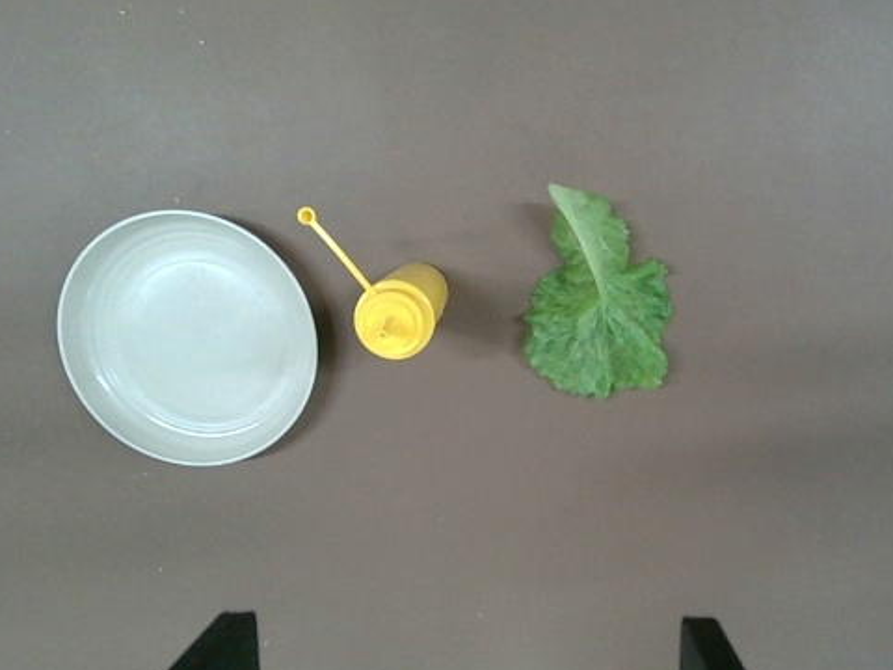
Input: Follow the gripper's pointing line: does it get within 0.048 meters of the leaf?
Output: No.
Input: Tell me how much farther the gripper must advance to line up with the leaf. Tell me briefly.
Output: 0.387 meters along the approach axis.
